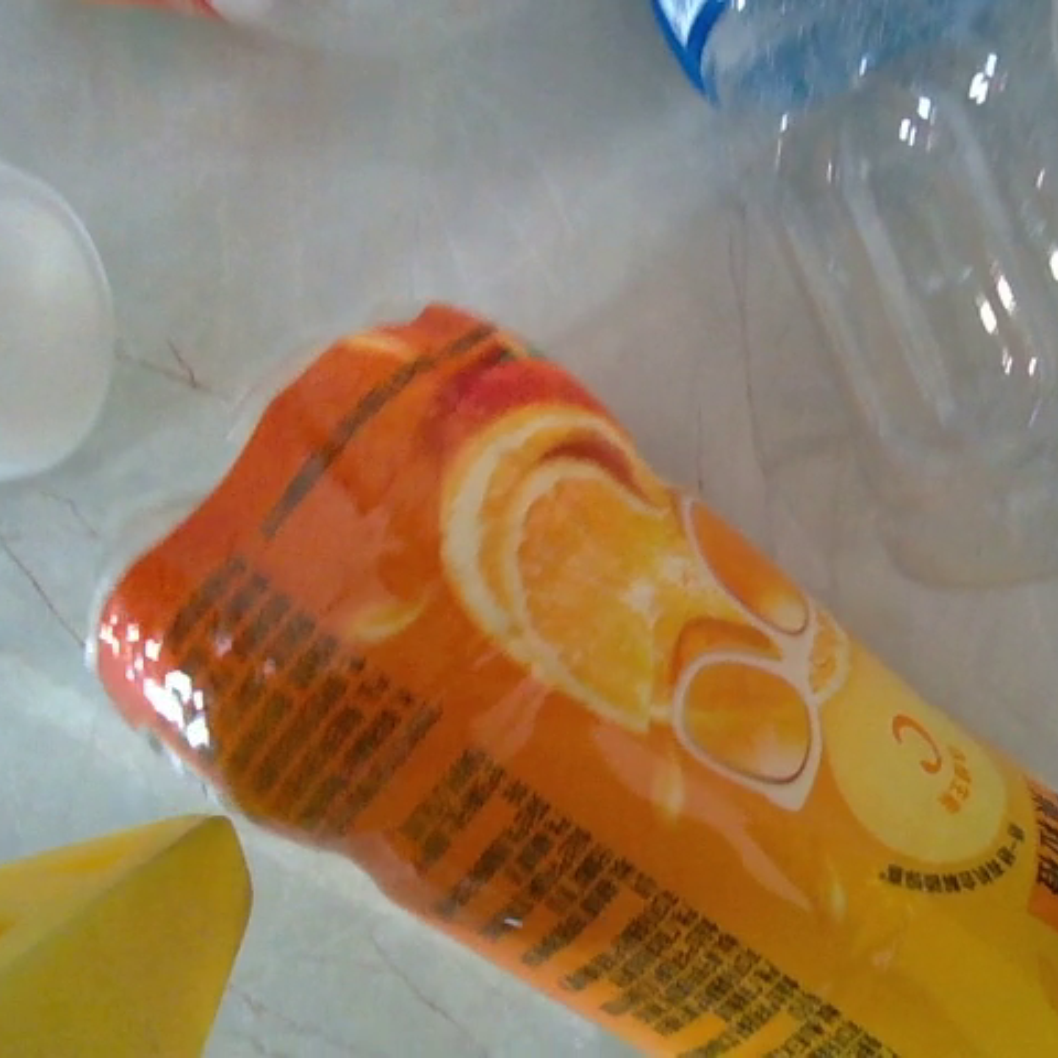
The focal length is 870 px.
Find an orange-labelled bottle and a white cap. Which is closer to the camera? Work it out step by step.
Orange-labelled bottle: at (607, 728), depth ≈ 7.7 cm
White cap: at (25, 311), depth ≈ 11.3 cm
Compare the depths: 7.7 < 11.3
Closer: orange-labelled bottle
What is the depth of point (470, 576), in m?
0.08
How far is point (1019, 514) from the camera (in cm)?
14.4
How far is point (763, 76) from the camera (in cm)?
13.8
